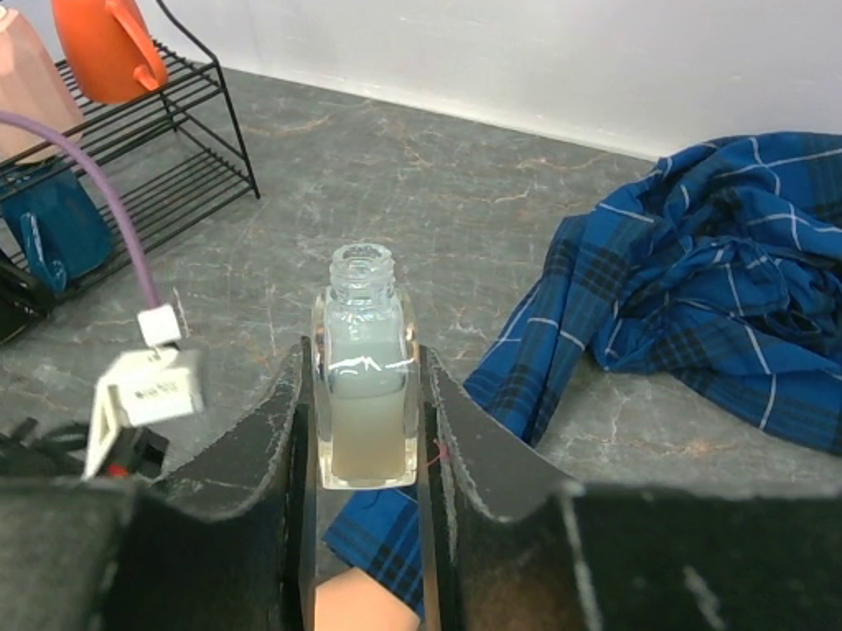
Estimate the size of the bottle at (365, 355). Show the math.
Actual span ≈ 5.0 cm
Opposite edges: (362, 244), (370, 488)
Apparent span = √((370 - 362)² + (488 - 244)²) = 244 px
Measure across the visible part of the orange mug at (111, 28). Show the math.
Actual span ≈ 7.9 cm
Opposite edges: (64, 51), (140, 15)
Apparent span = √((140 - 64)² + (51 - 15)²) = 84 px
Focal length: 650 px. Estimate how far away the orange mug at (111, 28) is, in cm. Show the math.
Depth = focal length × actual span / apparent span = 650 × 7.9 / 84 = 61.1 cm
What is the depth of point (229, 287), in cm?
63.4
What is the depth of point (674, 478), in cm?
46.6
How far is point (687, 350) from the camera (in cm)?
50.7
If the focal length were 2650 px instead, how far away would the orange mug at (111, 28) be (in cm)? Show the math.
Depth = focal length × actual span / apparent span = 2650 × 7.9 / 84 = 249.2 cm
